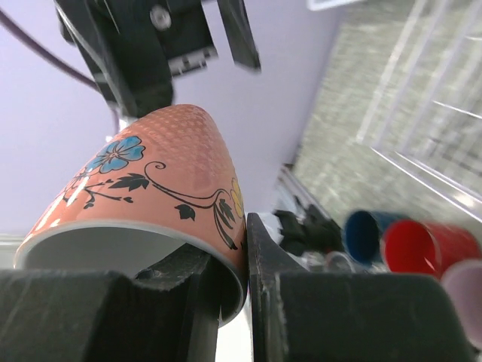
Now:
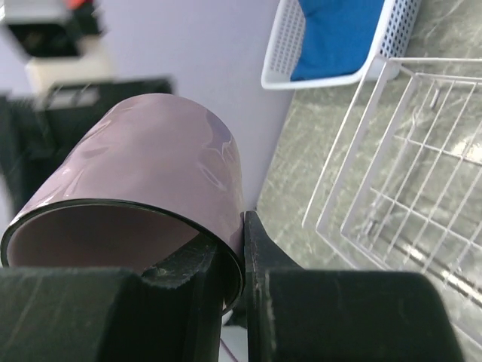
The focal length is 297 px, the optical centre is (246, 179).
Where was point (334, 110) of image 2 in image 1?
[392, 27]
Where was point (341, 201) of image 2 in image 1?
[396, 124]
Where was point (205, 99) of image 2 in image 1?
hidden
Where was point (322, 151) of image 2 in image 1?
[376, 75]
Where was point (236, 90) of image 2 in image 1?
[281, 17]
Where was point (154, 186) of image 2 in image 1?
moved
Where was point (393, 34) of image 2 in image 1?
out of view
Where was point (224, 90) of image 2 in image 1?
[268, 17]
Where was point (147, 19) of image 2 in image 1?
out of view
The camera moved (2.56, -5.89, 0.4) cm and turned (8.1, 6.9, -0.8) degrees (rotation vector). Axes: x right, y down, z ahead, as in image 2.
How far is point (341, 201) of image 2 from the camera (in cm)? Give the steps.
Same point in image 1: (396, 124)
Lens distortion: small
With the camera's turn undone = (396, 124) rotated by (-8.1, -6.9, 0.8) degrees = (352, 170)
Shift in y = 170 - 201 = -31 px
Pixels from centre = 170 - 179 = -9 px
Depth = (focal length * move down - pixels from centre * move ahead) / shift = (297 * (-5.89) - (-9) * 0.4) / (-31) = (-1749.33 - (-3.6)) / (-31) = -1745.73 / (-31) = 56.3 cm
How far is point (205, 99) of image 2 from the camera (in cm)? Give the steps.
Same point in image 1: hidden, so can't triangulate
Depth: about 74.0 cm
